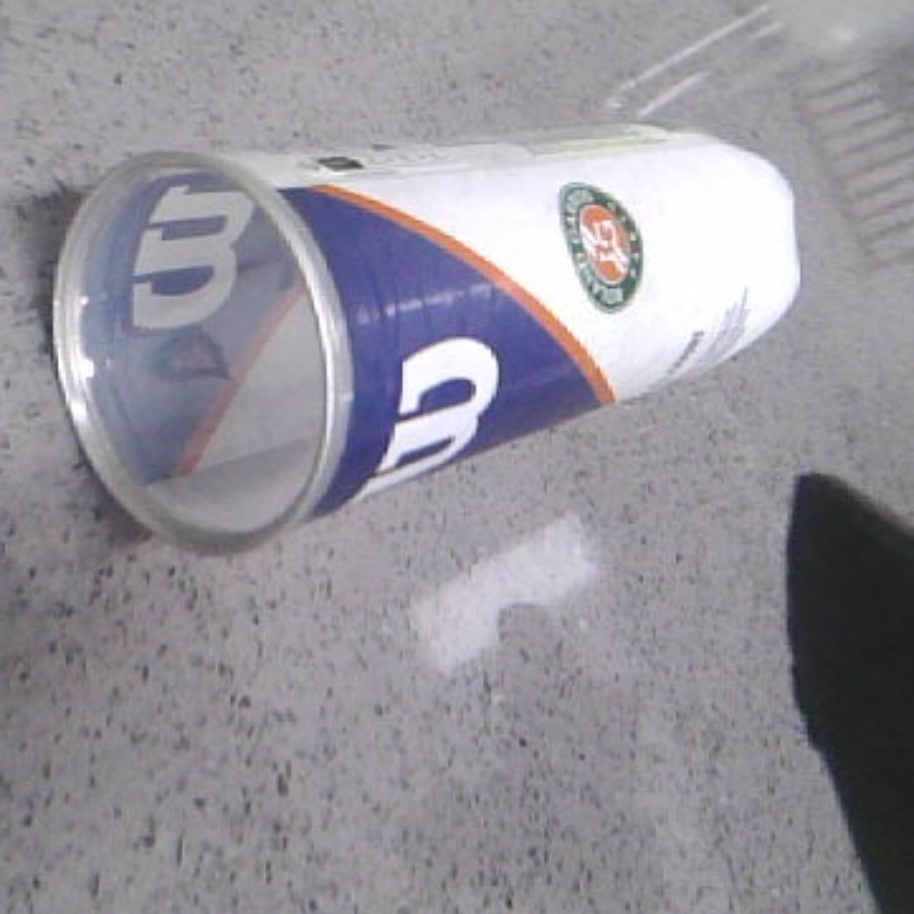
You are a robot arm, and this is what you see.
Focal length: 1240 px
Set the gripper width for the tennis can: how wide is it?
Answer: 66 millimetres
For this image, determine the depth of the tennis can.
Answer: 293 millimetres
